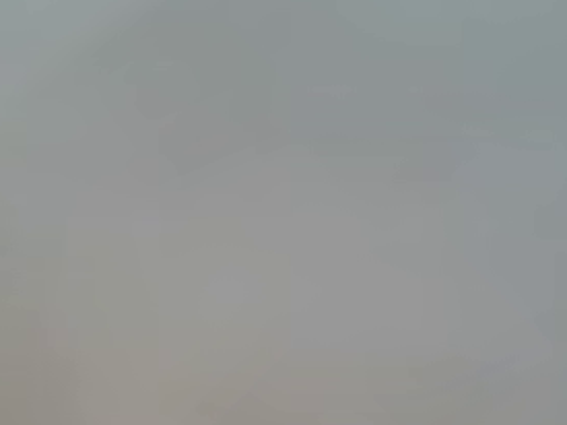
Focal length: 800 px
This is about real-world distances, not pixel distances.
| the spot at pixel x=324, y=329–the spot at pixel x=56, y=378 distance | 140 mm |
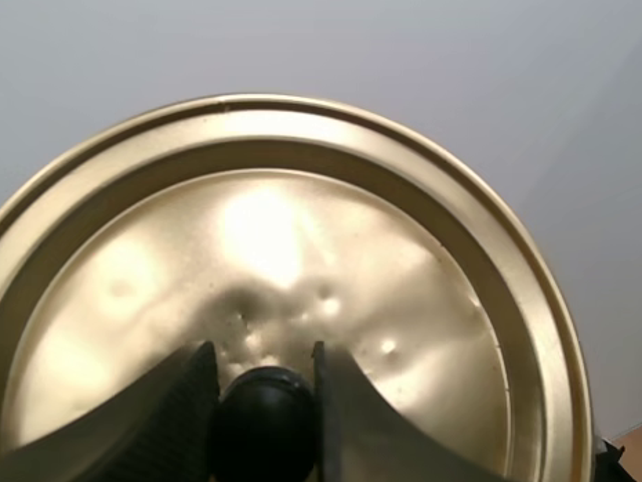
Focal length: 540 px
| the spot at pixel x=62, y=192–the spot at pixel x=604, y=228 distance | 559 mm |
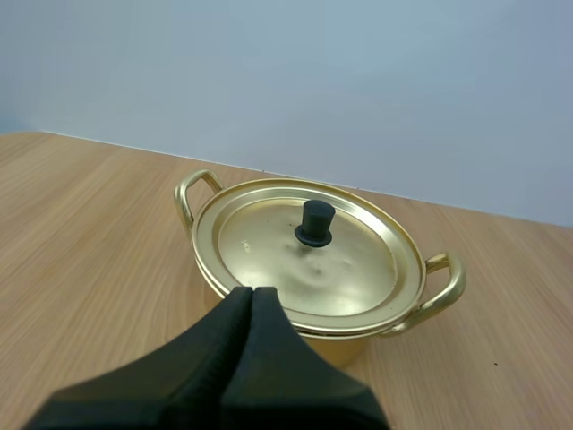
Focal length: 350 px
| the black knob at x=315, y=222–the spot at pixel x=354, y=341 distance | 80 mm |
